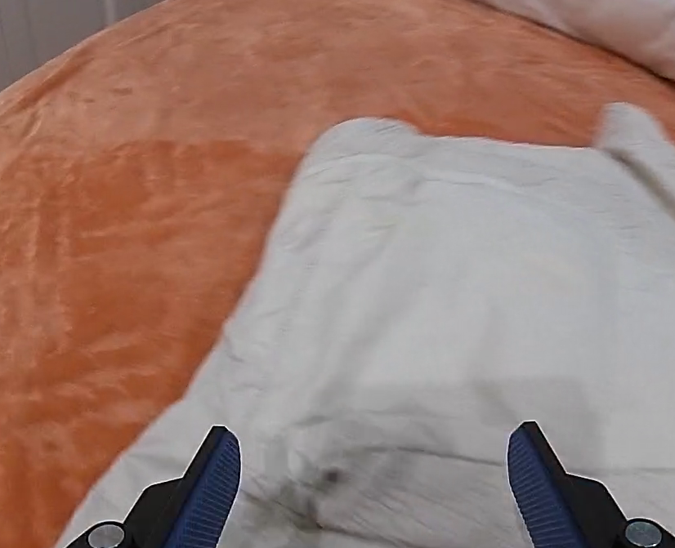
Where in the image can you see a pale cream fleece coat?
(517, 332)

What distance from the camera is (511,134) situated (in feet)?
1.239

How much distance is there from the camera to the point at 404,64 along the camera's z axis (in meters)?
0.443

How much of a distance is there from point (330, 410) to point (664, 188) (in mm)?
266

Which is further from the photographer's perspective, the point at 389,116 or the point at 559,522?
the point at 389,116

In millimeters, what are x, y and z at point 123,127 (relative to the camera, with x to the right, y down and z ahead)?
(-151, -104, 322)

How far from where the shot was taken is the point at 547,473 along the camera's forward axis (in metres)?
0.090

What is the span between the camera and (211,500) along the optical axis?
0.095 meters

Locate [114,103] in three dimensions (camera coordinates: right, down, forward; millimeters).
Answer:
(-171, -131, 343)

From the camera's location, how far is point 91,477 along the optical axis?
16.9 centimetres

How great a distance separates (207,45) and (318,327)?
0.352 metres

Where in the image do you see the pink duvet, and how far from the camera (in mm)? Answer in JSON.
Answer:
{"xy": [659, 5], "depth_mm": 494}

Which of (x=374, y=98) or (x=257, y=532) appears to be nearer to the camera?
(x=257, y=532)

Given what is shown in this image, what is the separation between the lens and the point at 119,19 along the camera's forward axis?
3.766 ft

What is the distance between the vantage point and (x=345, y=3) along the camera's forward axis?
0.549m

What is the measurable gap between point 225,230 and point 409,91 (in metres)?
0.222

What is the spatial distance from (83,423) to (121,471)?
0.040 meters

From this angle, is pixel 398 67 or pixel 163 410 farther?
pixel 398 67

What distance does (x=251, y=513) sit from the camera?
0.151 m
